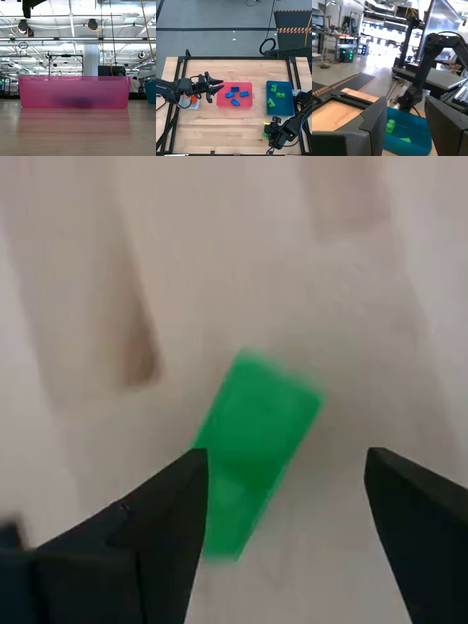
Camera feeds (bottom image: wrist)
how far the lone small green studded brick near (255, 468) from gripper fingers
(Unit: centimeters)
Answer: The lone small green studded brick near (255, 468) sits 2.2cm from the gripper's fingertips.
